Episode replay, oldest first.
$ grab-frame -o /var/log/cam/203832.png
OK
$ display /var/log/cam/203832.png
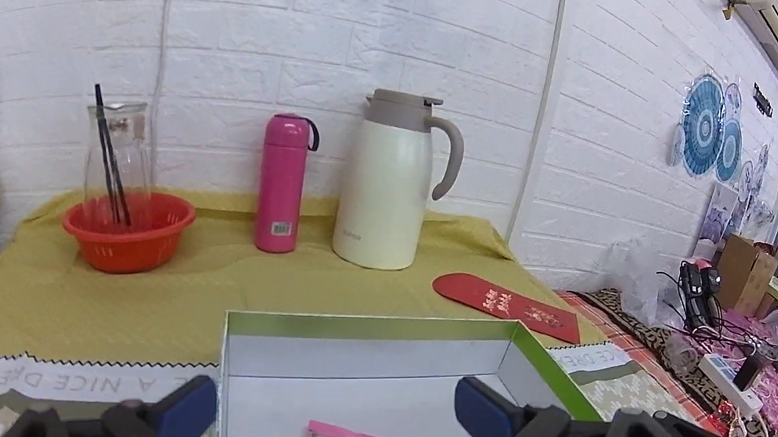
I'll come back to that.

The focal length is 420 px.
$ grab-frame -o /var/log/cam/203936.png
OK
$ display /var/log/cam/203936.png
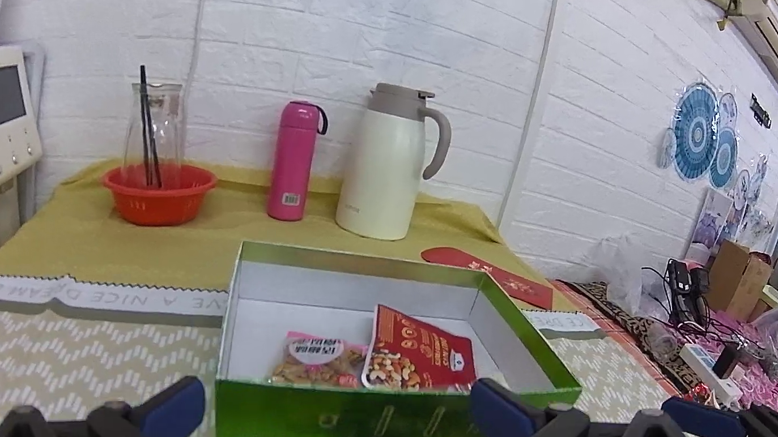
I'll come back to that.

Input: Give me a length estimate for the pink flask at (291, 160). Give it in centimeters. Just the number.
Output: 20.4
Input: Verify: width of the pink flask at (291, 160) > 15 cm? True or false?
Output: False
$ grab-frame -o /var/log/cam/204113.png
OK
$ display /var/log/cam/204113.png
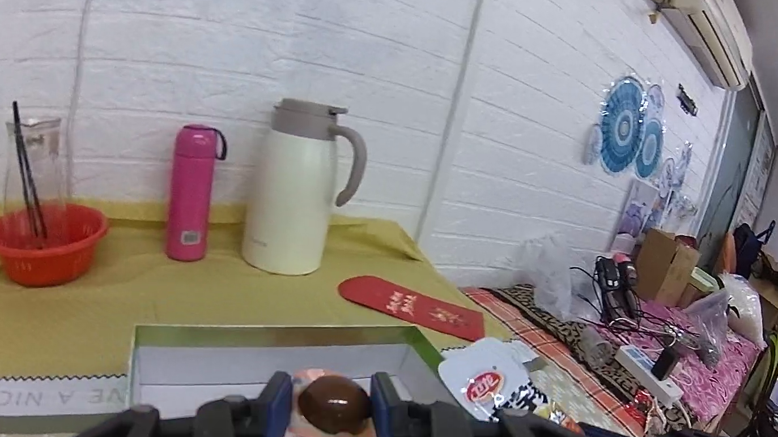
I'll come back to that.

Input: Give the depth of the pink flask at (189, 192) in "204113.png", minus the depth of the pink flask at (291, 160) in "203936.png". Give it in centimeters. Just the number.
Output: -10.2
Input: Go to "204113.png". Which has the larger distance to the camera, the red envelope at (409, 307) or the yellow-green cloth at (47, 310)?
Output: red envelope
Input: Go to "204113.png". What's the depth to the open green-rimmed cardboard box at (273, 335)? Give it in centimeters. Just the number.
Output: 37.8
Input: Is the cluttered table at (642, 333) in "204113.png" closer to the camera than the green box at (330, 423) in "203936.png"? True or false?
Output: False
